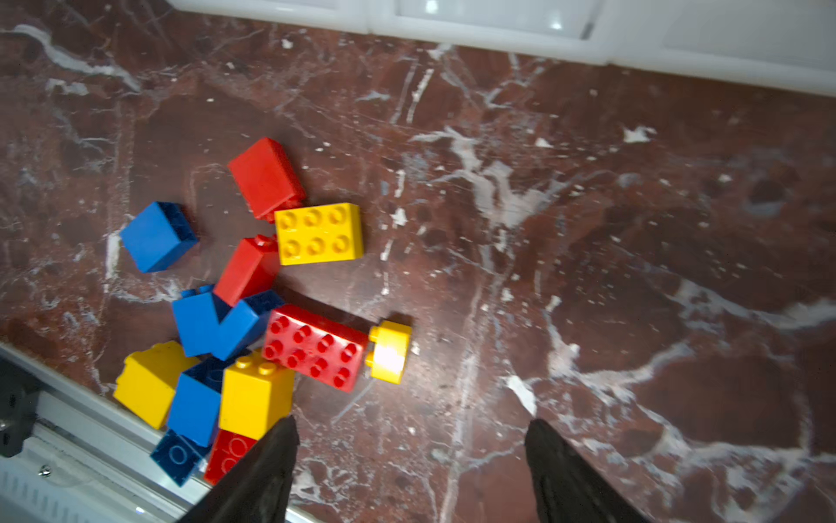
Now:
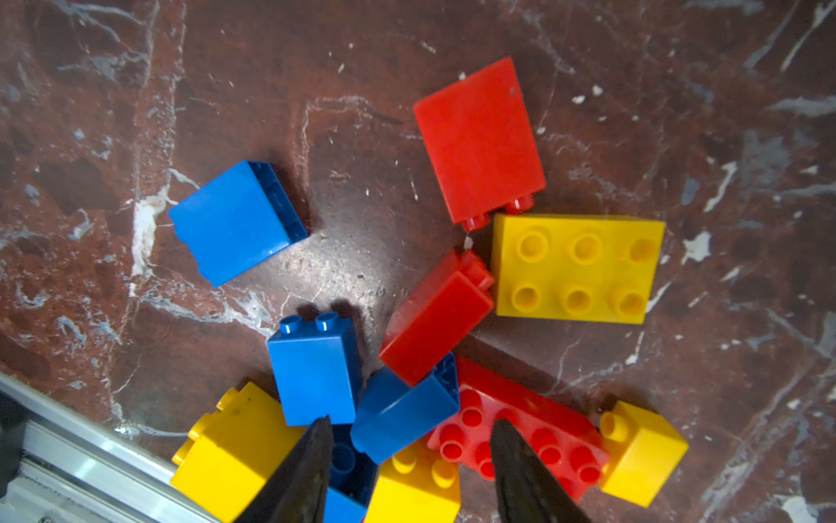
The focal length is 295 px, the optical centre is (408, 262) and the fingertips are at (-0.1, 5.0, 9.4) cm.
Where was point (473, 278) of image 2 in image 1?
[253, 242]
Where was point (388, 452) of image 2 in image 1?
[227, 351]
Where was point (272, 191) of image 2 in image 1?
[174, 217]
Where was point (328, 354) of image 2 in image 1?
[204, 304]
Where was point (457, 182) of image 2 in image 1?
[253, 197]
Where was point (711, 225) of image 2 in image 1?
[402, 204]
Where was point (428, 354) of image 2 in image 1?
[236, 286]
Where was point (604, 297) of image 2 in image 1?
[327, 246]
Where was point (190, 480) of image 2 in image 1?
[126, 393]
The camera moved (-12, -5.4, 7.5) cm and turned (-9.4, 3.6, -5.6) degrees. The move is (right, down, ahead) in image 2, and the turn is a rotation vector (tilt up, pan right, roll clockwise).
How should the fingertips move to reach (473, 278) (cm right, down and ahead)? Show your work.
Match in image 1: (253, 242)
Lens distortion: small
With the camera's turn undone = (253, 242) rotated by (9.4, -3.6, 5.6) degrees = (229, 174)
Disparity in x = 229 - 473 = -244 px
Pixels from centre = 229 - 408 = -179 px
Depth = (focal length × move right - pixels from centre × move ahead) / disparity = (295 × (-12) - (-179) × 7.5) / (-244) = (-3540 - (-1342.5)) / (-244) = -2197.5 / (-244) = 9.0 cm
Right of the camera = (x - centre x) × depth / focal length = (473 - 408) × 9.0 / 295 = 2.0 cm
Down from the camera = (y - centre y) × depth / focal length = (278 - 262) × 9.0 / 295 = 0.5 cm
From the fingertips = (right, down, depth) - fingertips = (2.0, 0.5, 9.0) - (-0.1, 5.0, 9.4) = (2.1, -4.5, -0.4) cm
Between the fingers? no
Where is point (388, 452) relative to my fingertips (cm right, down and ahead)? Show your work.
Match in image 1: (227, 351)
Lens distortion: small
With the camera's turn undone = (227, 351) rotated by (9.4, -3.6, 5.6) degrees = (201, 284)
Disparity in x = 201 - 388 = -187 px
Pixels from centre = 201 - 408 = -207 px
Depth = (focal length × move right - pixels from centre × move ahead) / disparity = (295 × (-12) - (-207) × 7.5) / (-187) = (-3540 - (-1552.5)) / (-187) = -1987.5 / (-187) = 10.6 cm
Right of the camera ≈ -0.7 cm
Down from the camera ≈ 6.4 cm
From the fingertips = (right, down, depth) - fingertips = (-0.7, 6.4, 10.6) - (-0.1, 5.0, 9.4) = (-0.6, 1.4, 1.2) cm
Between the fingers? maybe
